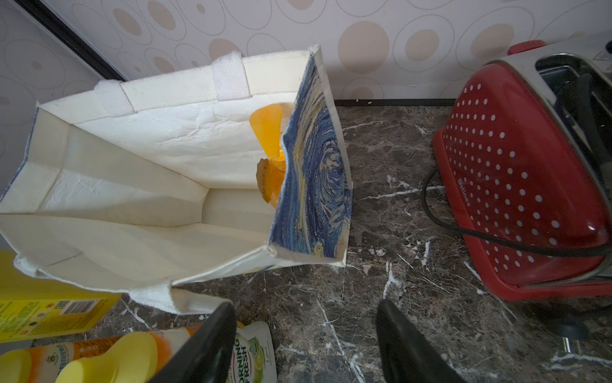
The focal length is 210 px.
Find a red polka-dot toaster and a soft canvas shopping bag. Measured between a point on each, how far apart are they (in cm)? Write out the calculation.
Red polka-dot toaster: pixel (523, 140), depth ≈ 21.2 cm
Soft canvas shopping bag: pixel (134, 209), depth ≈ 34.6 cm
Offset across the image ≈ 49.9 cm
Depth offset = 34.6 − 21.2 = 13.4 cm
Distance = √(offset across the image² + depth offset²) = √(49.9² + 13.4²) = 51.7 cm
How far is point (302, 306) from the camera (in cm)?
36.5
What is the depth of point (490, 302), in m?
0.308
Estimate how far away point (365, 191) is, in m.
0.421
